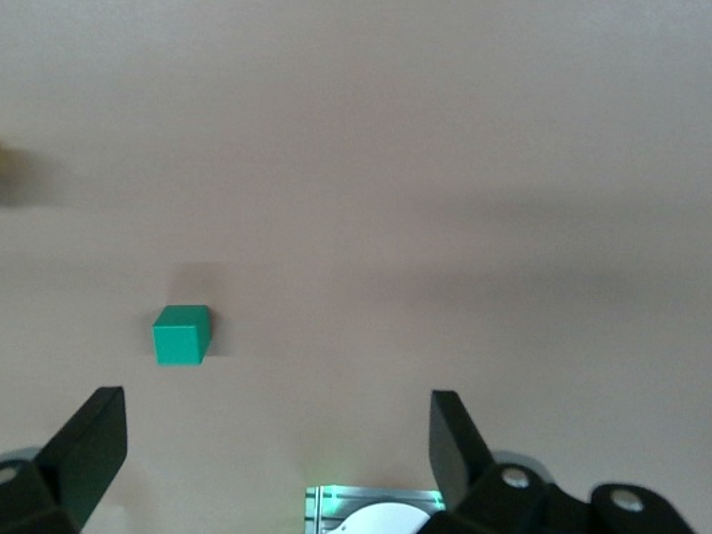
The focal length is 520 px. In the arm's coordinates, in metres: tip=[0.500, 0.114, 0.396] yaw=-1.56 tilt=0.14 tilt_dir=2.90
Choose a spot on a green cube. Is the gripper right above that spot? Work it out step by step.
Green cube: at (180, 336)
Going straight down, the gripper lands at: (317, 176)
Offset right in the image: about -0.147 m
Offset up in the image: about -0.162 m
Image right, in the arm's axes = (cos(yaw), sin(yaw)) = (cos(-1.56), sin(-1.56)) = (0.011, -1.000)
Image up, in the arm's axes = (-sin(yaw), cos(yaw)) = (1.000, 0.011)
Move = offset right * image right + offset up * image up = -0.147 * (0.011, -1.000) + (-0.162) * (1.000, 0.011) = (-0.164, 0.145) m
Goal = tip + move = (0.500, 0.114) + (-0.164, 0.145) = (0.336, 0.259) m
Length of the move = sqrt((-0.164)^2 + 0.145^2) = 0.219 m
Lined up (within 0.02 m)? 0.219 >= 0.02, so no
